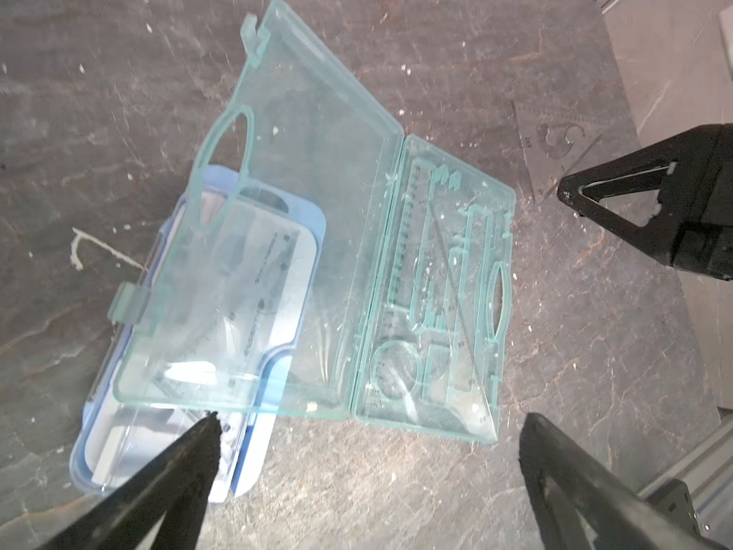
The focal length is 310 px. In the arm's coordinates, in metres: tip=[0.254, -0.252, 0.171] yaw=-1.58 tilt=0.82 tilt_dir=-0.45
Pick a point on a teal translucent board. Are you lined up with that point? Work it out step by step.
Teal translucent board: pixel (346, 266)
Going straight down, the gripper lands at: (286, 386)
Gap right in the image ~ 0.045 m
Gap up in the image ~ 0.091 m
Image right, in the arm's axes = (cos(yaw), sin(yaw)) = (cos(-1.58), sin(-1.58)) = (-0.009, -1.000)
Image up, in the arm's axes = (-sin(yaw), cos(yaw)) = (1.000, -0.009)
Move = gap right * image right + gap up * image up = 0.045 * (-0.009, -1.000) + 0.091 * (1.000, -0.009) = (0.091, -0.046) m
New position = tip + move = (0.254, -0.252) + (0.091, -0.046) = (0.345, -0.298) m
Distance to move = sqrt(0.091**2 + (-0.046)**2) = 0.102 m
Lined up (within 0.02 m)? 0.102 >= 0.02, so no
